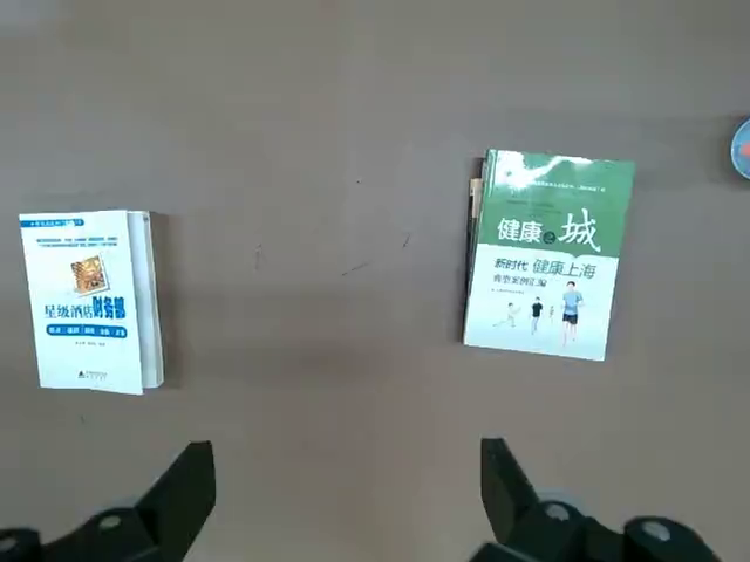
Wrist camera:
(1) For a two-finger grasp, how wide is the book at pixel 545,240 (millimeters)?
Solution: 173 millimeters
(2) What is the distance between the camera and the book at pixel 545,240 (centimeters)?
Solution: 54.4 centimeters
